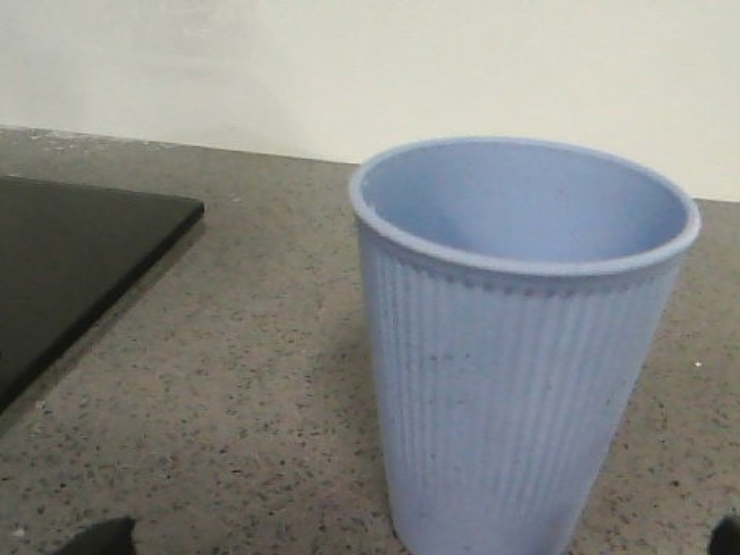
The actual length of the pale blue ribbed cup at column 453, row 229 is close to 11.6 cm.
